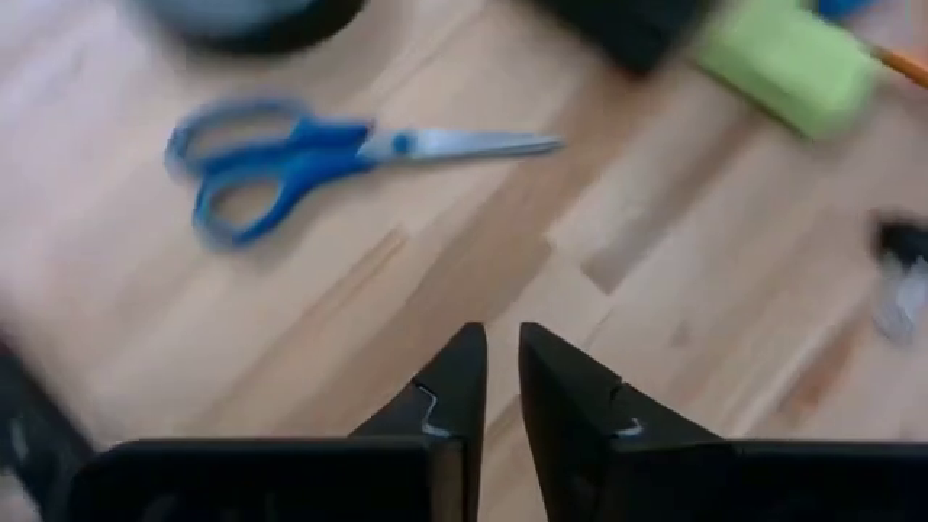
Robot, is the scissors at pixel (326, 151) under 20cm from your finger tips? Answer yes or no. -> Yes.
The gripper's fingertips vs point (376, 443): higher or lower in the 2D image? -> Higher.
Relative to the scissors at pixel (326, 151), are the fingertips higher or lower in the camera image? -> Lower.
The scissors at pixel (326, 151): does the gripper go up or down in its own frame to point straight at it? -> Up.
